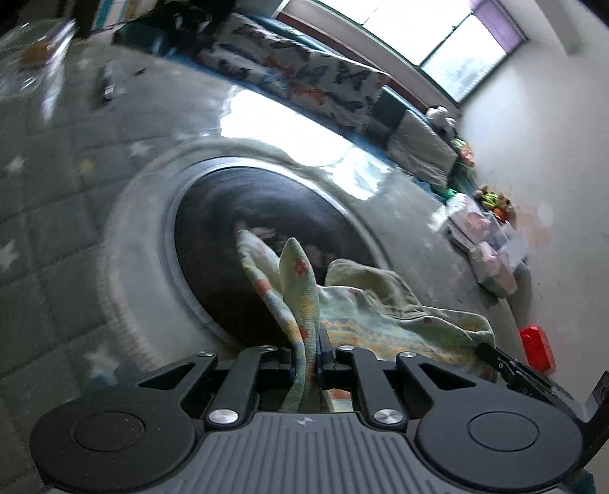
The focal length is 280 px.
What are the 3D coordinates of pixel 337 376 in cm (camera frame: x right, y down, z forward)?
(1.3, 4.1, 10.1)

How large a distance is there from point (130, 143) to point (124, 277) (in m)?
0.151

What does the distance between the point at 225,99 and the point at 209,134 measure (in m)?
0.124

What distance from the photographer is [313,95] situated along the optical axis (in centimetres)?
148.8

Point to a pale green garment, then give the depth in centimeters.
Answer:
(384, 303), 25.9 centimeters

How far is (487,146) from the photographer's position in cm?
200.6

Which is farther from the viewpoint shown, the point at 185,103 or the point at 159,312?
the point at 185,103

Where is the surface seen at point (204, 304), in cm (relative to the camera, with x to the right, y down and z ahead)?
(-6.8, 2.5, 18.3)

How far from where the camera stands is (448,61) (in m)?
1.990

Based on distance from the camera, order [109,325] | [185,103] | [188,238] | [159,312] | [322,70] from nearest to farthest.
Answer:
[109,325] → [159,312] → [188,238] → [185,103] → [322,70]

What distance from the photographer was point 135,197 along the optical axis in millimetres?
193

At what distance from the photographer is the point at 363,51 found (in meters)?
1.910

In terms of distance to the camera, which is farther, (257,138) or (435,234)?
(435,234)

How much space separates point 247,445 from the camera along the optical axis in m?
0.050

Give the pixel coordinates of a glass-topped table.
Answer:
(265, 125)

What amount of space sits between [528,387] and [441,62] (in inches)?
121.21

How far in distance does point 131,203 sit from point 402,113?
2.068m

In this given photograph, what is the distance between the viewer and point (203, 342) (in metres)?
0.167

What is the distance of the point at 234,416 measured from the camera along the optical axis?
5.9 cm
